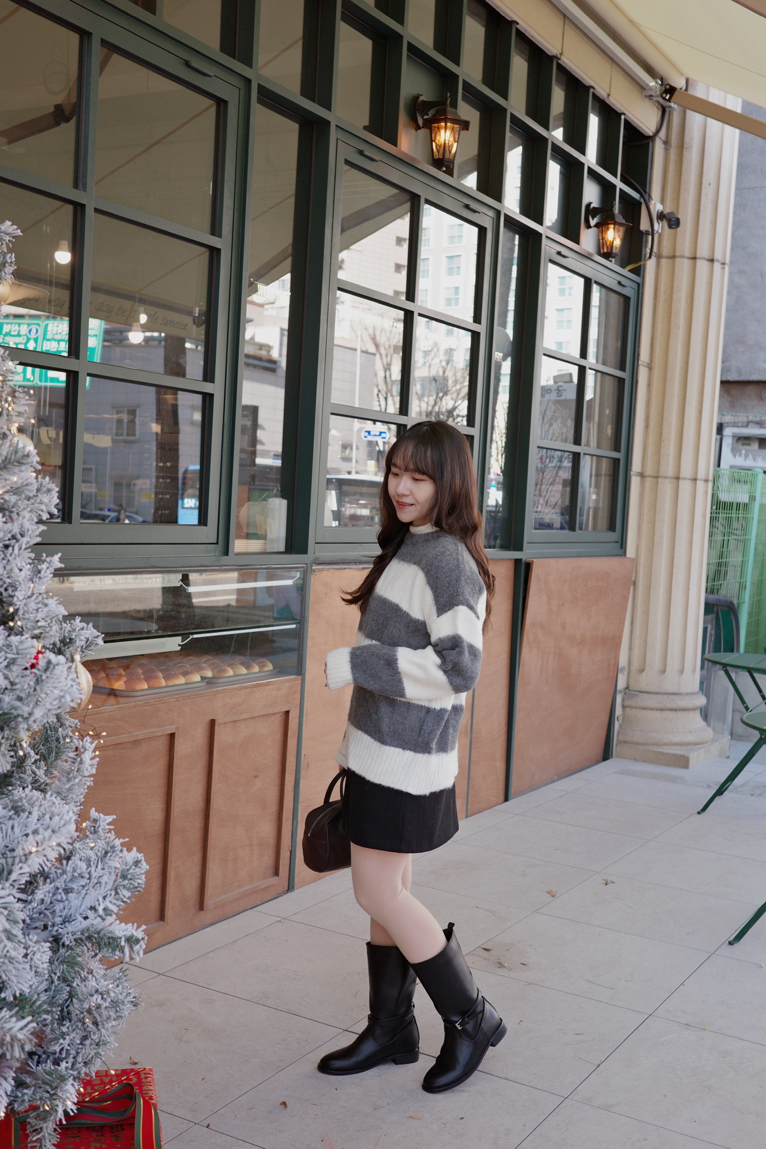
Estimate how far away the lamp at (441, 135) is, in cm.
483.6
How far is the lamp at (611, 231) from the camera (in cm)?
639.9
